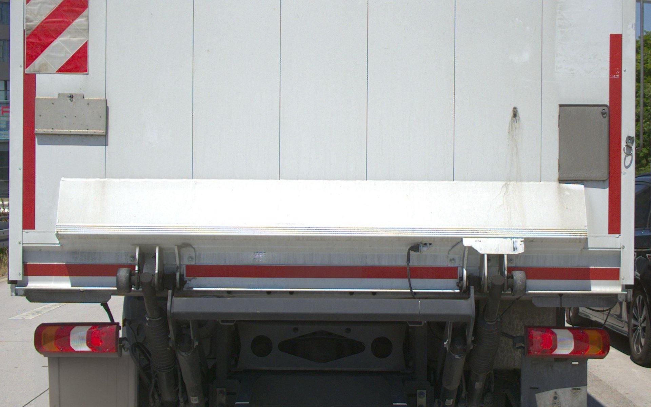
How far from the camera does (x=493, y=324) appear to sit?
5.81 metres

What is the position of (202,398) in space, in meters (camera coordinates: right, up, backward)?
(-0.51, -0.82, -4.85)

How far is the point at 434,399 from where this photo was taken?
512cm

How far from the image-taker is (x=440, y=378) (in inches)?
207

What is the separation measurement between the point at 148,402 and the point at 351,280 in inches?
52.1

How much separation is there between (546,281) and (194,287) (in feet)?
4.62

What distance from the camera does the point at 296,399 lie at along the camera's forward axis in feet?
17.0

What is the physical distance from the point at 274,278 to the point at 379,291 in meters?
0.42

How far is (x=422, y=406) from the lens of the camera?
191 inches

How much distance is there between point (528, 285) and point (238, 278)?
1163 millimetres

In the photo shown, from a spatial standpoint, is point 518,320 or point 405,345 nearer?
point 518,320

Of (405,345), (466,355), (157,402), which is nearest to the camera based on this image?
(157,402)

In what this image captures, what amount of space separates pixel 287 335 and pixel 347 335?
0.87 ft

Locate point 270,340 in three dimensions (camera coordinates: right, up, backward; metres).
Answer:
(-0.23, -0.61, -5.07)

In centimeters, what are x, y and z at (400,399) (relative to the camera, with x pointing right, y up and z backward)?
(34, -86, -501)

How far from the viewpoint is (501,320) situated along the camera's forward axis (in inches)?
229

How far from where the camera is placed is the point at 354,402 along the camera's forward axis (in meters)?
5.24

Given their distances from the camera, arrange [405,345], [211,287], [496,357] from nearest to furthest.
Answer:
[211,287]
[496,357]
[405,345]

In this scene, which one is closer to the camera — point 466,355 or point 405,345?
point 405,345

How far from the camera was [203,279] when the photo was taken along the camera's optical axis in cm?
463

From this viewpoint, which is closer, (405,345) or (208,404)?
(208,404)

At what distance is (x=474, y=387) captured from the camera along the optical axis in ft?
17.1

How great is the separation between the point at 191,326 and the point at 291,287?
7.80 ft
